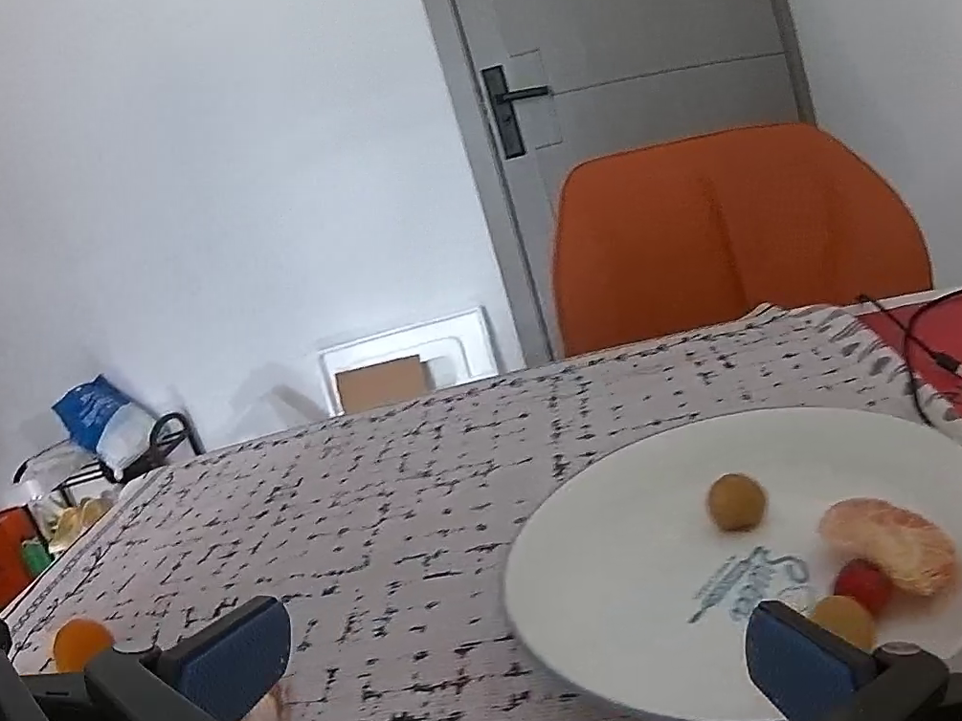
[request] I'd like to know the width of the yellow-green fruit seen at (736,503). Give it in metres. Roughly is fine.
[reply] 0.03 metres.
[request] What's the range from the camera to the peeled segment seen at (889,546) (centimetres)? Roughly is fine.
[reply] 24 centimetres.
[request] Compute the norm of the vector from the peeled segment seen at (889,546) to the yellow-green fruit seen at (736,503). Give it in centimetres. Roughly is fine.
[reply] 8 centimetres.
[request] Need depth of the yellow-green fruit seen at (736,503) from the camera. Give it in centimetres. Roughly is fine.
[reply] 31 centimetres.
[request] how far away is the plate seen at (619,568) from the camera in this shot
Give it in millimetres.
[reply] 312 millimetres.
